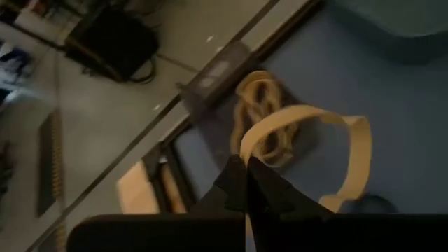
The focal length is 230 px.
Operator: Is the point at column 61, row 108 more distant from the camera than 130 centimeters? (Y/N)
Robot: Y
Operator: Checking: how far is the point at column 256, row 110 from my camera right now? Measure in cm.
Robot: 35.9 centimeters
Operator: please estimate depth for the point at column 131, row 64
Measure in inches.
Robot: 86.2 inches
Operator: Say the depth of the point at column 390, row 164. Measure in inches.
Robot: 10.6 inches
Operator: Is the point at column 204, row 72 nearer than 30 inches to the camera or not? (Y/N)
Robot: Y
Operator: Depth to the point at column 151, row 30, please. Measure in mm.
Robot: 2276 millimeters
